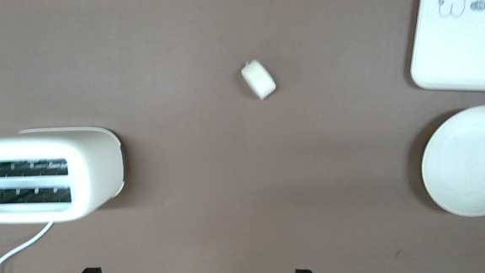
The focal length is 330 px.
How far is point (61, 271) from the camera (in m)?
0.681
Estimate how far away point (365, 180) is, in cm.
62.2
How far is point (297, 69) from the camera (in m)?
0.589
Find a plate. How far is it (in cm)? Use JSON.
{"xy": [454, 155], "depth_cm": 60.1}
